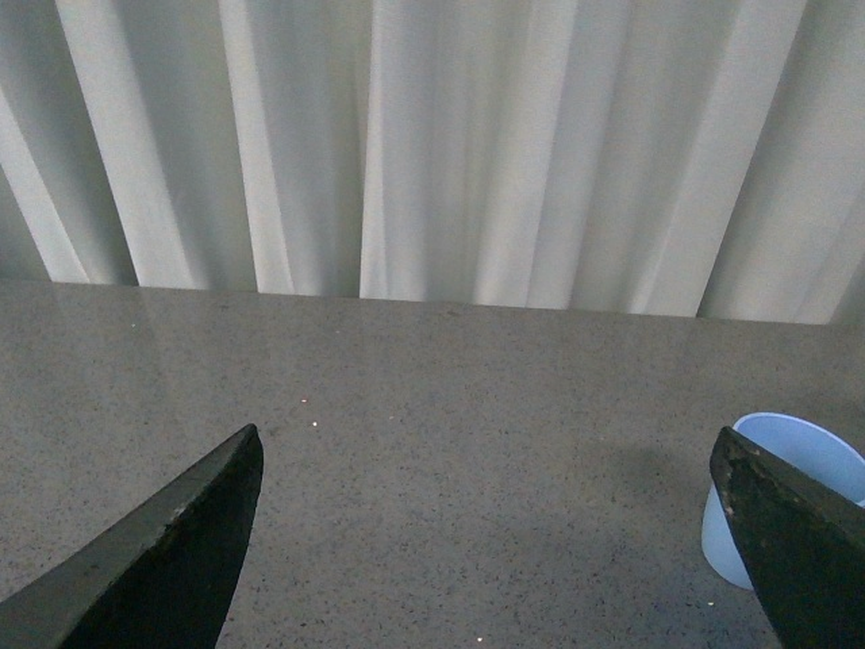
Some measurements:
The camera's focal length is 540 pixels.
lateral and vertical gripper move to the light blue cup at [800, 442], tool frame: 23.7 cm right / 17.2 cm down
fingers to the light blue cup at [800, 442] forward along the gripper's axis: 19.3 cm
